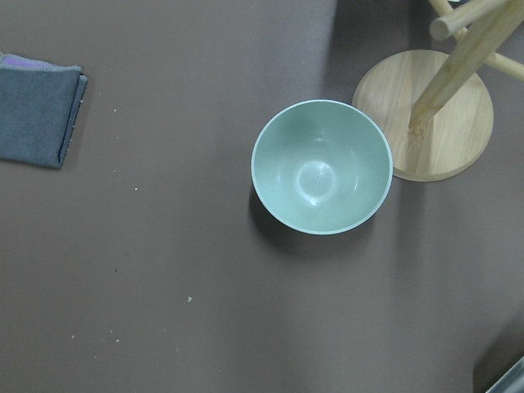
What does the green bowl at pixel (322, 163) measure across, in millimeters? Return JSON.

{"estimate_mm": 133}

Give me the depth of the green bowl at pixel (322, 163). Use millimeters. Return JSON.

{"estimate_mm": 410}

